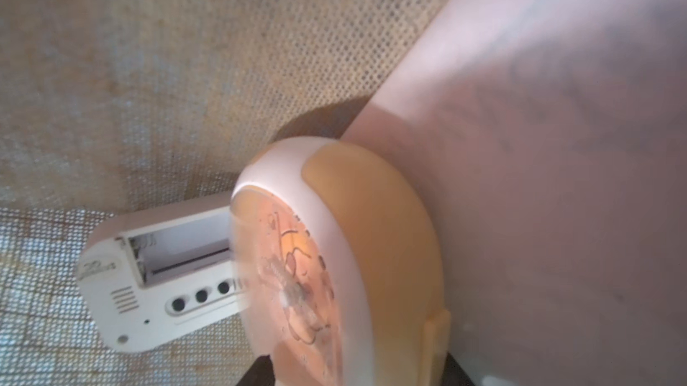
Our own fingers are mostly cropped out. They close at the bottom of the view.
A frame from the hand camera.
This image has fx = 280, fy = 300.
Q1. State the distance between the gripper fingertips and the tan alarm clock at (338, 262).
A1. 4.9 cm

